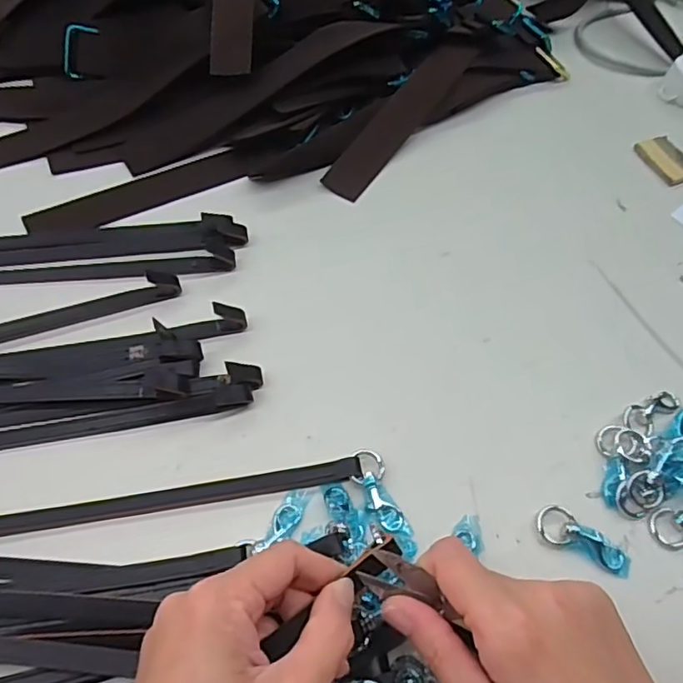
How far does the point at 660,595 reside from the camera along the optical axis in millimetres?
319

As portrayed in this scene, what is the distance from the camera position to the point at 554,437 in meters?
0.368

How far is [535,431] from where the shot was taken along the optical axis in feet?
1.216

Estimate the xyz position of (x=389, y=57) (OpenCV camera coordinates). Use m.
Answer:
(0.045, -0.264, 0.531)

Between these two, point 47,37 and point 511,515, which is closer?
point 511,515

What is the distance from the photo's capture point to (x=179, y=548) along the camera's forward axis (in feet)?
1.039

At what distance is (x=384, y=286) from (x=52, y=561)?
0.910 ft

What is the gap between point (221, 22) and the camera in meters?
0.483

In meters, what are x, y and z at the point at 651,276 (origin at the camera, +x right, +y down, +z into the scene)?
(0.248, -0.052, 0.456)

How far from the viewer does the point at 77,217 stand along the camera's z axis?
0.451 metres

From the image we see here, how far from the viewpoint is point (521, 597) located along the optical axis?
0.236m

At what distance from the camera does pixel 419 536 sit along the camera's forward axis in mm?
330

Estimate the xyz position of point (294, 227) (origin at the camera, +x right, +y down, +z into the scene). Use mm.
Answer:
(-38, -91, 456)

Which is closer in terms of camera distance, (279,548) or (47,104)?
(279,548)

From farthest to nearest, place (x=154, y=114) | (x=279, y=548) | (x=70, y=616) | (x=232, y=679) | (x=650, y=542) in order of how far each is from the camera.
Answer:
(x=154, y=114) → (x=650, y=542) → (x=70, y=616) → (x=279, y=548) → (x=232, y=679)

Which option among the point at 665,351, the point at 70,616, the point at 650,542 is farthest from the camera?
the point at 665,351

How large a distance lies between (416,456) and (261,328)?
13.8 centimetres

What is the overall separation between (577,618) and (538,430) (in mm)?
150

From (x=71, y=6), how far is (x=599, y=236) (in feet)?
1.688

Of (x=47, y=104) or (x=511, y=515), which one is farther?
(x=47, y=104)

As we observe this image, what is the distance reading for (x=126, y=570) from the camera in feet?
1.003

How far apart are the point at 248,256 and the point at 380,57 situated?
243 millimetres

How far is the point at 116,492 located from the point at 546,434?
0.883 feet
